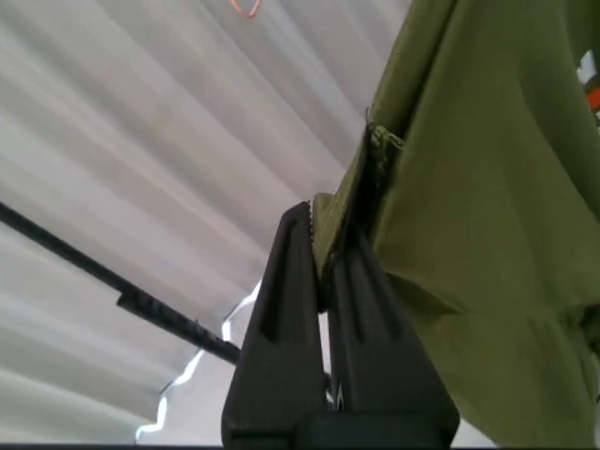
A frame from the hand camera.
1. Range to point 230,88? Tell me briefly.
Roughly 1.30 m.
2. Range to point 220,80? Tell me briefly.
Roughly 1.27 m.
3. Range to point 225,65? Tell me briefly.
Roughly 1.26 m.
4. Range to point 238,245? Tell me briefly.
Roughly 1.54 m.
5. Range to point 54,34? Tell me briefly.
Roughly 1.03 m.
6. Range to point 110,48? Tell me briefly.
Roughly 1.10 m.
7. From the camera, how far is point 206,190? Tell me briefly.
Roughly 1.38 m.
